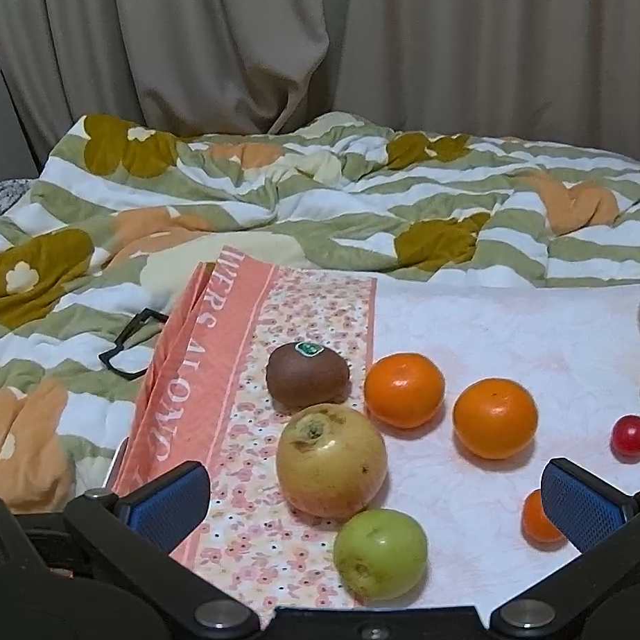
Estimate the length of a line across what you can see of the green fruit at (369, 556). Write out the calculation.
True span ≈ 5.4 cm
Edge pixels: (331, 556), (428, 556)
Apparent span = 428 - 331 = 97 px
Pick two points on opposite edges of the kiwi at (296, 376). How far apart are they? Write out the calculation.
True span ≈ 6.4 cm
Edge pixels: (266, 384), (348, 365)
Apparent span = √((348 - 266)² + (384 - 365)²) = 84 px
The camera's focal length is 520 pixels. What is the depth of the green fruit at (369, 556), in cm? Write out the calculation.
Distance from the camera = focal length · true span / apparent span = 520 · 5.4 / 97 = 28.9 cm
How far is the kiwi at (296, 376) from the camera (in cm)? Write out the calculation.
Distance from the camera = focal length · true span / apparent span = 520 · 6.4 / 84 = 39.6 cm
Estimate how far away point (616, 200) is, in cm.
104.2
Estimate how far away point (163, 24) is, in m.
1.15
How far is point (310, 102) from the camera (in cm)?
140.7
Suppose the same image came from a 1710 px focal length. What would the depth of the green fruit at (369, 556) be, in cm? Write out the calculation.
Distance from the camera = focal length · true span / apparent span = 1710 · 5.4 / 97 = 95.2 cm
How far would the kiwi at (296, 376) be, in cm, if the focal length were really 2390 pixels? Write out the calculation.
Distance from the camera = focal length · true span / apparent span = 2390 · 6.4 / 84 = 182.1 cm
